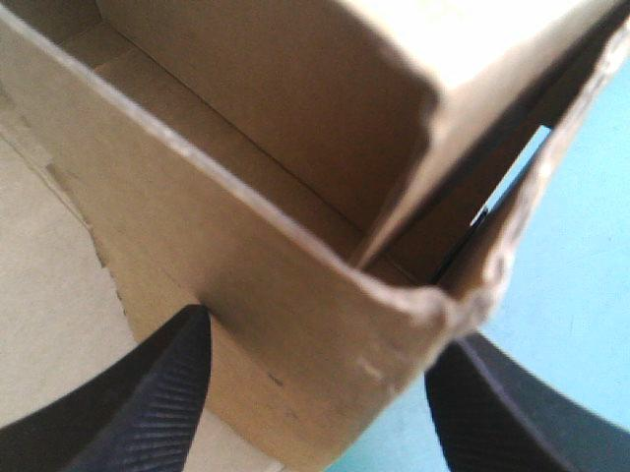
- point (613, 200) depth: 27.0 centimeters.
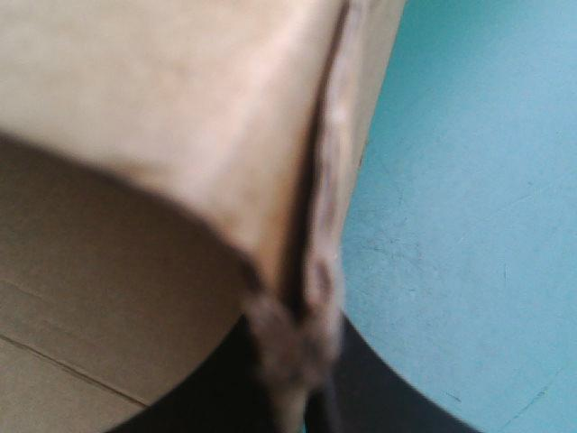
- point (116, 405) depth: 20.0 centimeters.
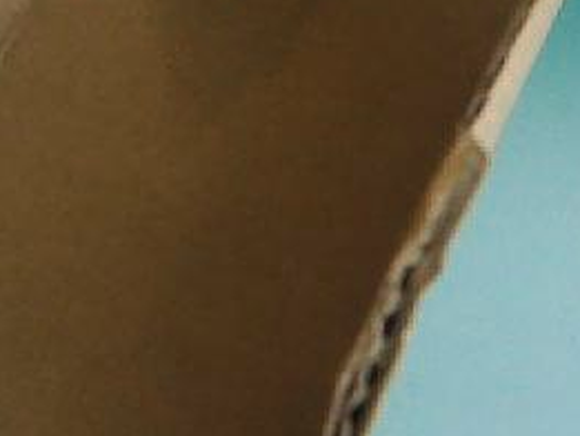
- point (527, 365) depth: 31.0 centimeters.
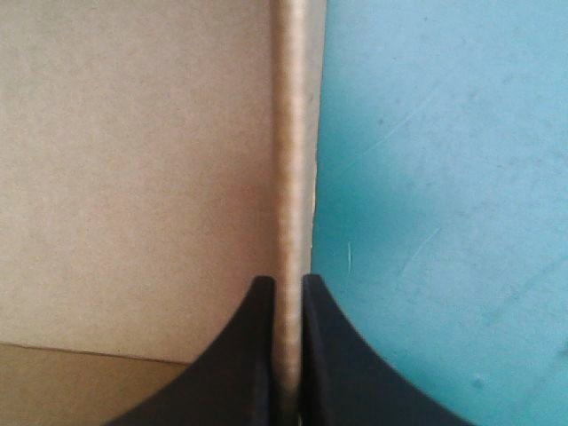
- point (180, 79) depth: 15.9 centimeters.
